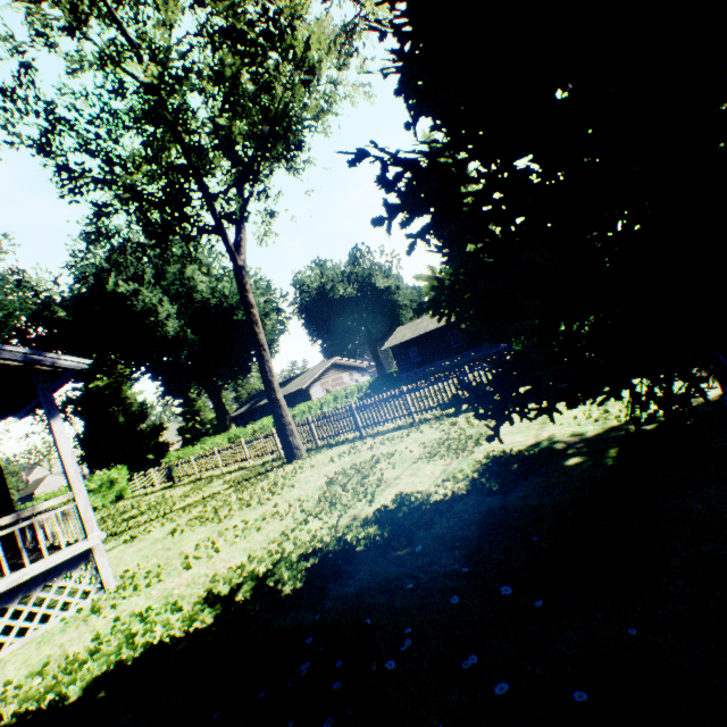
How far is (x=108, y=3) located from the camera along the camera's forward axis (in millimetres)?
10953

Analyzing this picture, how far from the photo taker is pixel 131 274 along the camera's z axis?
35.5 m

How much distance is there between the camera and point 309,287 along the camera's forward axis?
194 ft

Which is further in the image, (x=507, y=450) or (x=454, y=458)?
(x=454, y=458)

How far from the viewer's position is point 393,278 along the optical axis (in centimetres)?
5606

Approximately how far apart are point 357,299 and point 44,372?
165 ft

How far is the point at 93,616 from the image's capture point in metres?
6.12

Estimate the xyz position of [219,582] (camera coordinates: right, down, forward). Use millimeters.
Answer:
(-2202, 3351, 5570)

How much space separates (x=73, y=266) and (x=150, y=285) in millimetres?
7974

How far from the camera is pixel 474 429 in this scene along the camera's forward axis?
919 centimetres

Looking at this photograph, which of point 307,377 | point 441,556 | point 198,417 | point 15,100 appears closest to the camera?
point 441,556

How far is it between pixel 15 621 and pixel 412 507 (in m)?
6.89

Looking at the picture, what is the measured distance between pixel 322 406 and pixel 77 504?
28.8 m

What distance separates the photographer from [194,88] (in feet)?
34.6

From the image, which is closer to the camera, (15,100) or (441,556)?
(441,556)

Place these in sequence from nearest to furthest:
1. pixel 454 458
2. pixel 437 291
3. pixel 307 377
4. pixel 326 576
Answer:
1. pixel 326 576
2. pixel 437 291
3. pixel 454 458
4. pixel 307 377

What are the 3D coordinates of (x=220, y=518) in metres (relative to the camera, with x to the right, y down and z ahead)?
(-3.72, 4.05, 9.48)

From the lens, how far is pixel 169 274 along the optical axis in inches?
1451

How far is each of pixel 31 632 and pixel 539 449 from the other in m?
9.10

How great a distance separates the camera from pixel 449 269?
624 centimetres

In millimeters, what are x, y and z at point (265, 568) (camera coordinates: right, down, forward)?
(-1488, 3105, 5504)

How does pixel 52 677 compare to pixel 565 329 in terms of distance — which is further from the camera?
pixel 52 677

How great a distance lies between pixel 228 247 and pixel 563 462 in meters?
14.3
